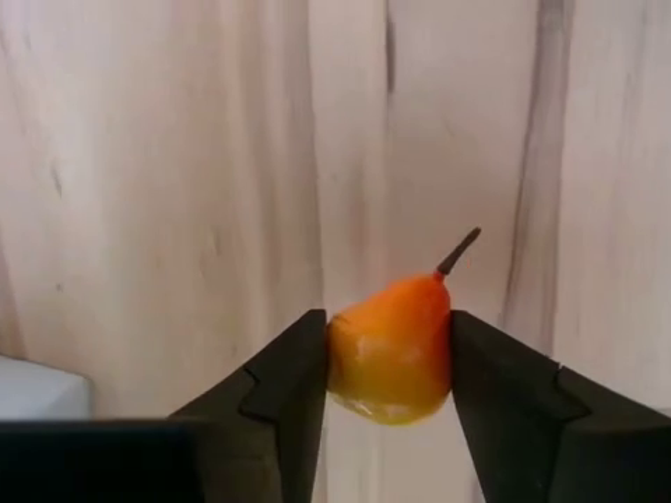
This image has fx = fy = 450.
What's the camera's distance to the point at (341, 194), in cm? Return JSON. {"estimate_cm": 13.1}
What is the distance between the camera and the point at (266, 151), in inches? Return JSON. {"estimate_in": 5.2}
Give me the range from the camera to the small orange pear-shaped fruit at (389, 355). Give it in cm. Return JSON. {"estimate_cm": 9.2}
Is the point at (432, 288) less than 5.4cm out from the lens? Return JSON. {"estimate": false}
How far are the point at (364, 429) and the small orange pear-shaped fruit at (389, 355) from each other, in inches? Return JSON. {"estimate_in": 2.6}
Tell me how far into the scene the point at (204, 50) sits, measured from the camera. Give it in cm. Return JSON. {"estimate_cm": 12.8}
